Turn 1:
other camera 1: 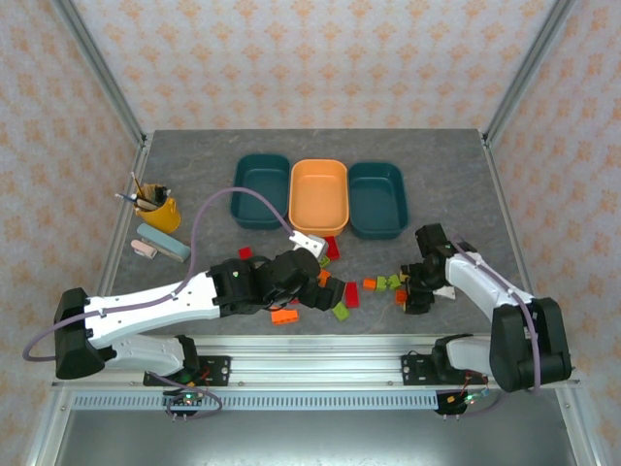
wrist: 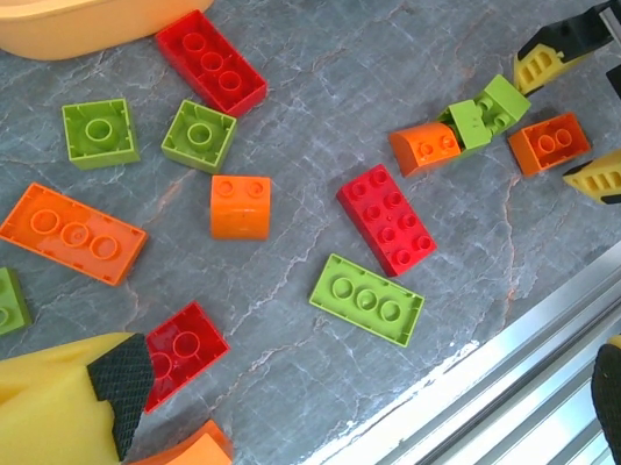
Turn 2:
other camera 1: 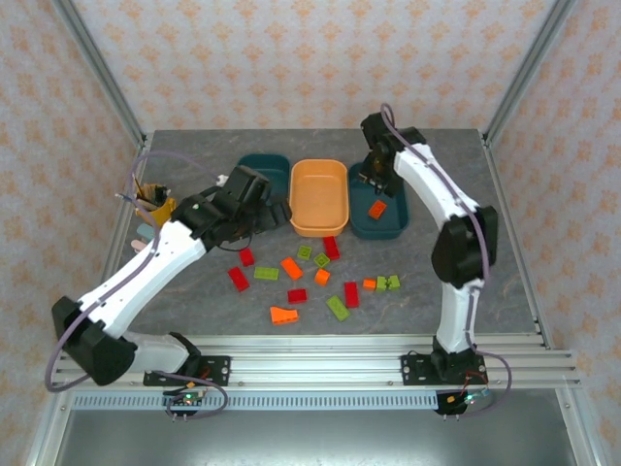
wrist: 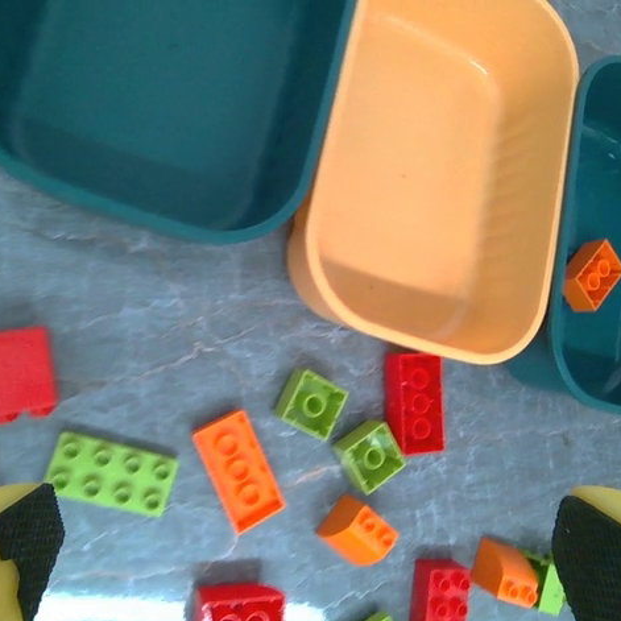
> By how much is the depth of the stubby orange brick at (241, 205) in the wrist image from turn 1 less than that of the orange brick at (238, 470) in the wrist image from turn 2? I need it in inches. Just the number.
2.0
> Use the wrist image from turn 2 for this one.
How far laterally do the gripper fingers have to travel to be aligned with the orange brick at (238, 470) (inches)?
left by 1.6
